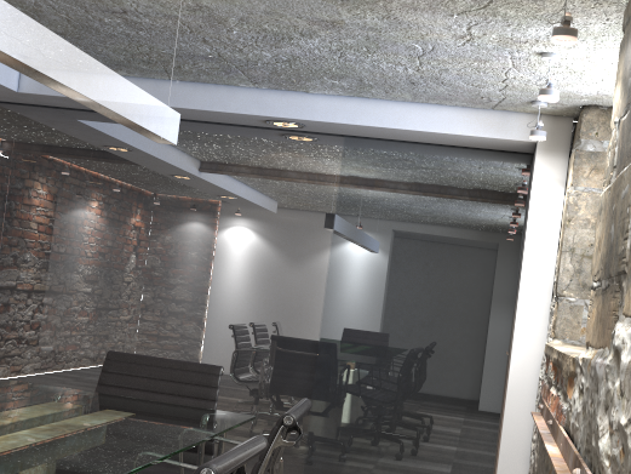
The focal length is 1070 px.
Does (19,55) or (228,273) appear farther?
(228,273)

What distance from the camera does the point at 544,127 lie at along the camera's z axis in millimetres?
5207

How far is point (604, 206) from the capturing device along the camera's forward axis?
3010 mm

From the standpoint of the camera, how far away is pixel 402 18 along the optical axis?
3785 millimetres

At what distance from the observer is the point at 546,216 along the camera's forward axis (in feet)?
17.0

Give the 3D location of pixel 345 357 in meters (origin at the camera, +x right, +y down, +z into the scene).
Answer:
(0.16, 0.63, 5.67)

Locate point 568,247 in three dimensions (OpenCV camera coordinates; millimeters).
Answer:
(1132, 50, 4826)

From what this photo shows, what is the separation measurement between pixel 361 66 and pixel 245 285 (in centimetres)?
164

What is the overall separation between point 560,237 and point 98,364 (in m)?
2.58

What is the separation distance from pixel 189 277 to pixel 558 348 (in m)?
2.41

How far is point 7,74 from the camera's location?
218 inches

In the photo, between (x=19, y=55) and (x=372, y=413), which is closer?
(x=19, y=55)

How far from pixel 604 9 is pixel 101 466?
6.83 feet

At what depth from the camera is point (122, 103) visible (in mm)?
3288

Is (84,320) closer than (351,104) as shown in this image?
No

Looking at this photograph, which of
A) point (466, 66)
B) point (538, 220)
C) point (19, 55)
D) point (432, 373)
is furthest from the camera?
point (432, 373)

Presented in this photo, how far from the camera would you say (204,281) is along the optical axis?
5846 millimetres

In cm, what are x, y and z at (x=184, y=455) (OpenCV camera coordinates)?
(-50, 83, 407)

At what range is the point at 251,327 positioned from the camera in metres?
5.78

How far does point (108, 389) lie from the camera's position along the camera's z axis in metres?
4.14

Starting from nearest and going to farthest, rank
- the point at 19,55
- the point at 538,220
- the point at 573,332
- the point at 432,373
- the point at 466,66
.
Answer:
the point at 19,55 < the point at 466,66 < the point at 573,332 < the point at 538,220 < the point at 432,373

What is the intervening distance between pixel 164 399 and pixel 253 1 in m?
1.53

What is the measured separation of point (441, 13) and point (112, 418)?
5.65 ft
